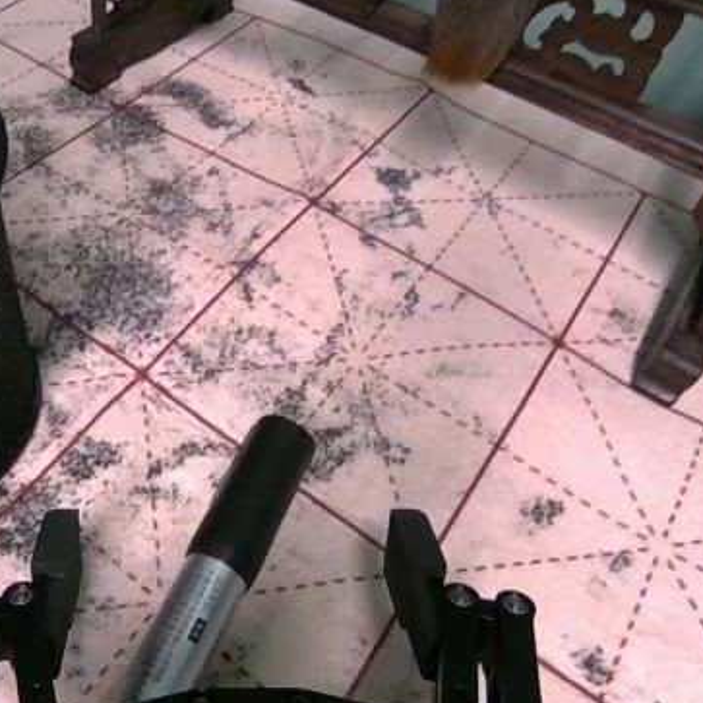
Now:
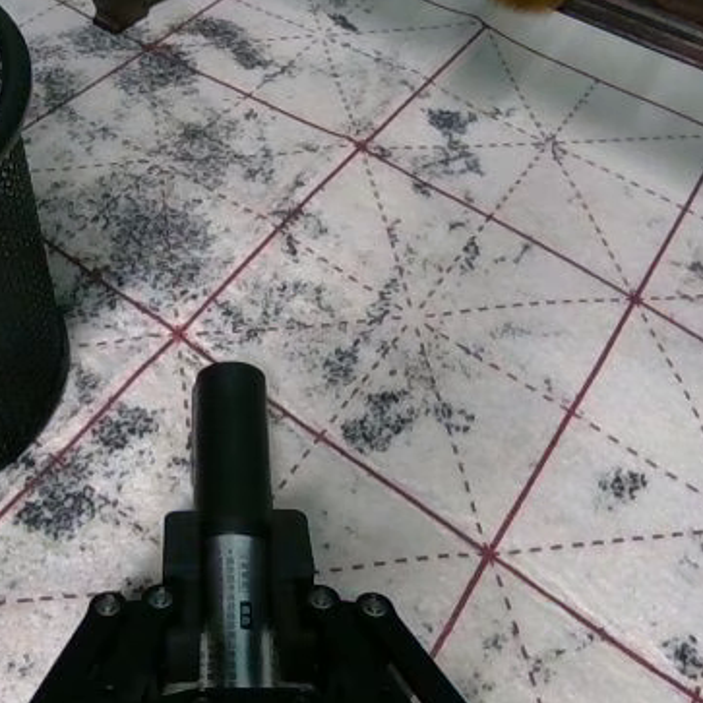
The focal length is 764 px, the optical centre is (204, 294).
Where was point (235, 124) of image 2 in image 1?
[199, 180]
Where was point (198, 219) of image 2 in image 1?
[162, 268]
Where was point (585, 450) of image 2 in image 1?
[509, 480]
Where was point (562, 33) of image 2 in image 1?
[496, 100]
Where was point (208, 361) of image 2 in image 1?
[168, 398]
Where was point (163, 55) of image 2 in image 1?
[134, 115]
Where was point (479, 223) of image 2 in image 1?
[419, 273]
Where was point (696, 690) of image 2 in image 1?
[600, 695]
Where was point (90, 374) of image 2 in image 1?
[60, 411]
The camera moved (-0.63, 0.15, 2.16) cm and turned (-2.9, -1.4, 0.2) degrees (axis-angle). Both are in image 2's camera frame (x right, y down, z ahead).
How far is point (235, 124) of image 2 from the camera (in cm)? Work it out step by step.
Match in image 1: (199, 180)
Lens distortion: small
Corrected for the turn = (199, 180) rotated by (2.9, 1.4, -0.2) degrees = (217, 140)
Shift in x = 217 − 235 = -18 px
Pixels from centre = 217 − 204 = 13 px
Depth = (focal length × move right − pixels from centre × move ahead) / shift = (764 × (-0.63) − 13 × 2.16) / (-18) = (-481.32 − 28.08) / (-18) = -509.4 / (-18) = 28.3 cm
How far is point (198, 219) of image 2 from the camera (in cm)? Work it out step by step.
Match in image 1: (162, 268)
Lens distortion: small
Corrected for the turn = (162, 268) rotated by (2.9, 1.4, -0.2) degrees = (180, 229)
Shift in x = 180 − 198 = -18 px
Pixels from centre = 180 − 204 = -24 px
Depth = (focal length × move right − pixels from centre × move ahead) / shift = (764 × (-0.63) − (-24) × 2.16) / (-18) = (-481.32 − (-51.84)) / (-18) = -429.48 / (-18) = 23.9 cm
